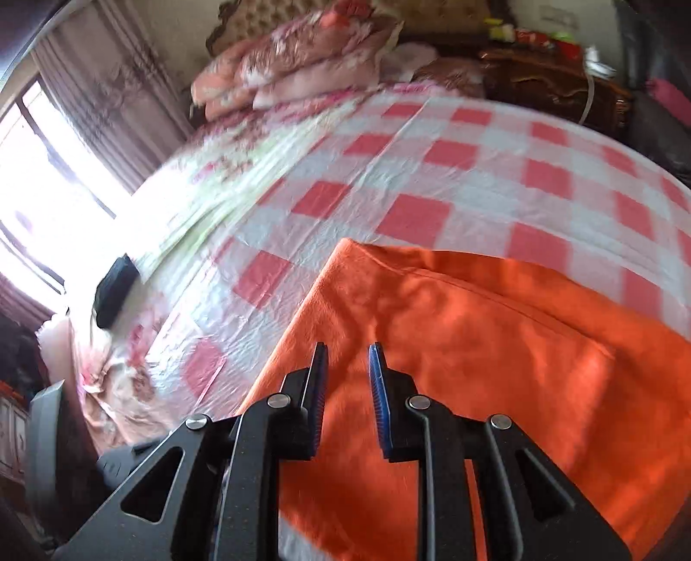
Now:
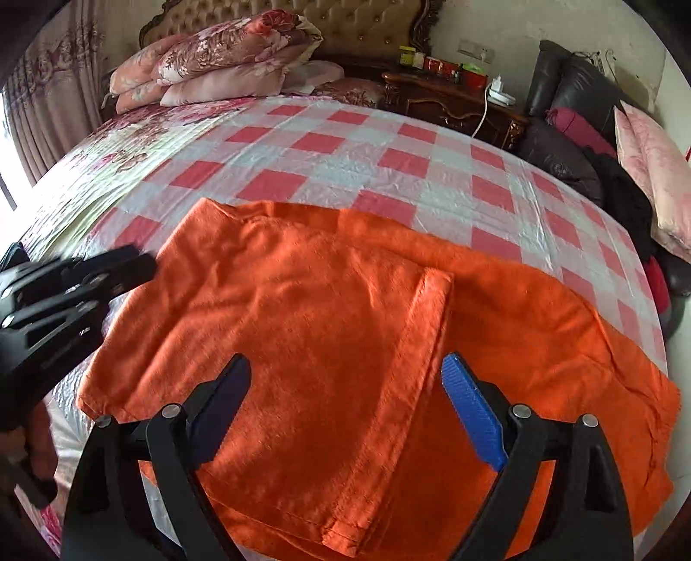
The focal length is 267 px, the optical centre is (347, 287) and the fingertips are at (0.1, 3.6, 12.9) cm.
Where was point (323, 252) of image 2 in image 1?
[496, 321]
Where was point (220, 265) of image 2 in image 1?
[378, 325]
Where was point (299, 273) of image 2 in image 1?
[472, 344]
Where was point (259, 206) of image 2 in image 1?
[415, 253]
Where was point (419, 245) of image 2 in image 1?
[585, 309]
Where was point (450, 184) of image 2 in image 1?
[595, 206]
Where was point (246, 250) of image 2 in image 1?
[409, 309]
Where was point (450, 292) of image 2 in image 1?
[613, 371]
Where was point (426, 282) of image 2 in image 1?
[594, 360]
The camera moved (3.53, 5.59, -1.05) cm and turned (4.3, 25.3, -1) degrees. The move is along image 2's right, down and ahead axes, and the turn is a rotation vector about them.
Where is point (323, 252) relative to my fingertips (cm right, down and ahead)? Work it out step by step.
Match in image 1: (496, 321)
Lens distortion: noticeable, but triangulation still works here
Without the rotation = (496, 321) rotated by (-4.3, -25.3, 1) degrees = (365, 338)
Parallax in y = 338 - 252 = 86 px
Pixels from centre = 338 - 287 = 51 px
Depth = (focal length * move down - pixels from centre * move ahead) / parallax = (267 * 5.59 - 51 * (-1.05)) / 86 = (1492.53 - (-53.55)) / 86 = 1546.08 / 86 = 18.0 cm
Right of the camera = (x - centre x) * depth / focal length = (323 - 347) * 18.0 / 267 = -1.6 cm
Down from the camera = (y - centre y) * depth / focal length = (252 - 287) * 18.0 / 267 = -2.4 cm
From the fingertips = (right, down, depth) - fingertips = (-1.6, -2.4, 18.0) - (0.1, 3.6, 12.9) = (-1.7, -6.0, 5.1) cm
Is that point where the fingertips would close? no
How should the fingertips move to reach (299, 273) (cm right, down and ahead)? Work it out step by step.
Match in image 1: (472, 344)
Lens distortion: small
Without the rotation = (472, 344) rotated by (-4.3, -25.3, 1) degrees = (346, 360)
Parallax in y = 360 - 273 = 87 px
Pixels from centre = 360 - 287 = 73 px
Depth = (focal length * move down - pixels from centre * move ahead) / parallax = (267 * 5.59 - 73 * (-1.05)) / 87 = (1492.53 - (-76.65)) / 87 = 1569.18 / 87 = 18.0 cm
Right of the camera = (x - centre x) * depth / focal length = (299 - 347) * 18.0 / 267 = -3.2 cm
Down from the camera = (y - centre y) * depth / focal length = (273 - 287) * 18.0 / 267 = -0.9 cm
From the fingertips = (right, down, depth) - fingertips = (-3.2, -0.9, 18.0) - (0.1, 3.6, 12.9) = (-3.3, -4.5, 5.1) cm
Is that point where the fingertips would close? no
